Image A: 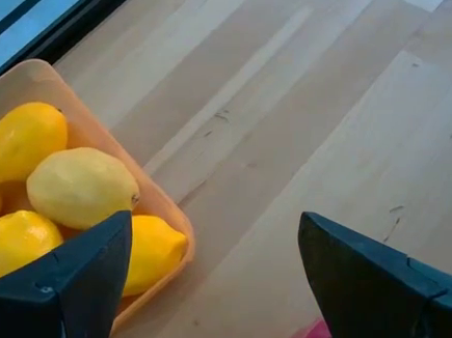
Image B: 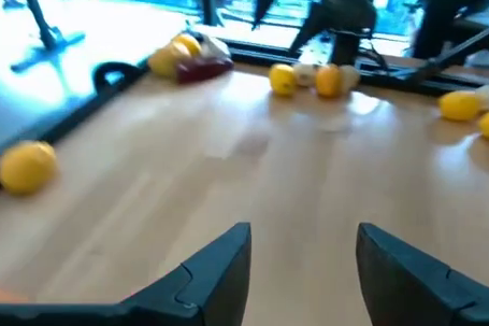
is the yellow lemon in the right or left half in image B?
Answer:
Left
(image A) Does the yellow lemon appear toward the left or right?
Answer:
Left
